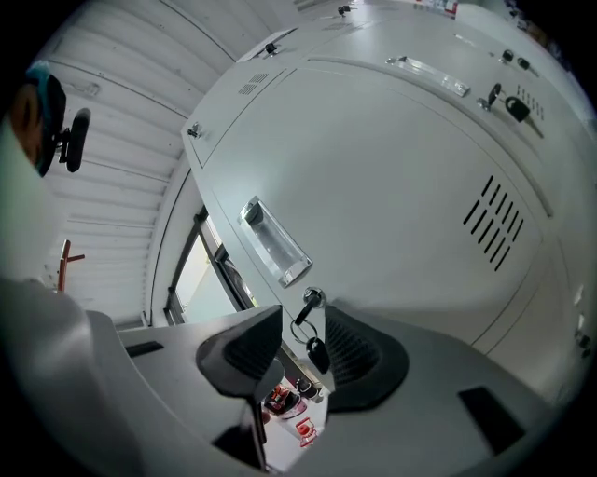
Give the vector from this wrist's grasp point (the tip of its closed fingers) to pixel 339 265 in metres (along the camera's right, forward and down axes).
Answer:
(0.040, 0.012, -0.030)

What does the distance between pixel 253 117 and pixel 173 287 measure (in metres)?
3.007

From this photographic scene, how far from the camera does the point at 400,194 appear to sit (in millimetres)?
99

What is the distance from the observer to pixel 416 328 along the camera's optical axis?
8.6 cm

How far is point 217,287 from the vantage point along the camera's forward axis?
1304 mm

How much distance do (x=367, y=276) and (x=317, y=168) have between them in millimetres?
111

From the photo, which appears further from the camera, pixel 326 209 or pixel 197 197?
pixel 197 197

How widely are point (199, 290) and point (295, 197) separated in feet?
6.521

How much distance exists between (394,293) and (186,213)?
6.595ft

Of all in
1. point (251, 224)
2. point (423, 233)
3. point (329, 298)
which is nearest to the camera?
point (423, 233)

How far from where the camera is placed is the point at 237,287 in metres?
1.190

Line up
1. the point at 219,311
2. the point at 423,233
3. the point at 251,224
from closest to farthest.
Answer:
the point at 423,233, the point at 251,224, the point at 219,311

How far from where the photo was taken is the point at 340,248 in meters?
0.119

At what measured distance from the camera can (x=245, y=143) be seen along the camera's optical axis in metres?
0.182

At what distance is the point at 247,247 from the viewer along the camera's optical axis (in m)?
0.164

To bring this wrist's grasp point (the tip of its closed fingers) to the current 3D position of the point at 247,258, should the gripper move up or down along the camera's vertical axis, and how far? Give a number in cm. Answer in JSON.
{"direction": "up", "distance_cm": 2.9}

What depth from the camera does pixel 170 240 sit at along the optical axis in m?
1.484

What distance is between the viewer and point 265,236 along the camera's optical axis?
0.501 ft

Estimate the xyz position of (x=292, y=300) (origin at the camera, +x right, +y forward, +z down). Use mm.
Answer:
(-9, 135, 62)

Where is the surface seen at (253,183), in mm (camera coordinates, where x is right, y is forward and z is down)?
(-61, 167, -71)

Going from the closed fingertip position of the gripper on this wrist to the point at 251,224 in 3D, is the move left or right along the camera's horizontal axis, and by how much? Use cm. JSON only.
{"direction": "left", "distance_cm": 5.2}

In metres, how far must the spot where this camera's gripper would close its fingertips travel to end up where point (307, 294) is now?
0.024

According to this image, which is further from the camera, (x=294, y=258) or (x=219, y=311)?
(x=219, y=311)

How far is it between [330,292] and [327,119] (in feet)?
0.592

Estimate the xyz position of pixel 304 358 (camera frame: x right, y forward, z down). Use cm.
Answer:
(0.4, 12.6, 13.0)

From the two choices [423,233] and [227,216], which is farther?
[227,216]

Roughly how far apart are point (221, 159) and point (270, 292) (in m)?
0.229
